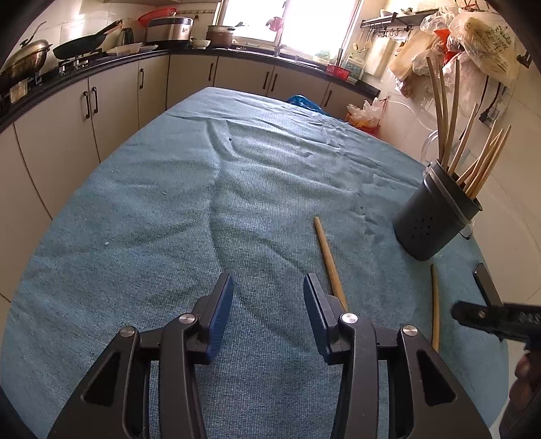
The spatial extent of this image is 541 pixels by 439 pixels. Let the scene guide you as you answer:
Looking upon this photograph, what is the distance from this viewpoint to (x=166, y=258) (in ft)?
0.42

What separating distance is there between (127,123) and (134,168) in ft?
3.51

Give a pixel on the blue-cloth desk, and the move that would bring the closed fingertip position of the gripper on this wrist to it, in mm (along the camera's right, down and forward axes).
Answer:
(168, 220), offset (-78, -39, 19)

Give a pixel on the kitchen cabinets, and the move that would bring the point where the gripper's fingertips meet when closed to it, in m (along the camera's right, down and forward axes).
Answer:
(112, 98), offset (-0.743, -0.635, 0.501)

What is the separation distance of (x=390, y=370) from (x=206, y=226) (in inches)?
5.93

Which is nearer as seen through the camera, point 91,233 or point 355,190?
point 91,233

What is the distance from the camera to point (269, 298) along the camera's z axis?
132 mm

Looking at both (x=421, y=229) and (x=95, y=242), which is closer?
(x=95, y=242)

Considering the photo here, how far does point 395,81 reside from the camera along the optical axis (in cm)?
79.7

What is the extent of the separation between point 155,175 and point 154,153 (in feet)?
0.14

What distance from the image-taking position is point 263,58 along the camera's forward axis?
981 millimetres

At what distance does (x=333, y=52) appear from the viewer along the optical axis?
1269 millimetres

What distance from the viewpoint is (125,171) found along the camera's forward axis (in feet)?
0.55

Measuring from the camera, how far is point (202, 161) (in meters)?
0.21

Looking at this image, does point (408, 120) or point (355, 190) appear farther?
point (408, 120)

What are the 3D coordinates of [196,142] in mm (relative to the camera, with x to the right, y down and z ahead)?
(-89, -102, 231)

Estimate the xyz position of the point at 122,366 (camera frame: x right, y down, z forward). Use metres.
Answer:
(-0.050, 0.049, 0.045)

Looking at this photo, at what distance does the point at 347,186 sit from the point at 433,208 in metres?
0.12

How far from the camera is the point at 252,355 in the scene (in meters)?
0.10
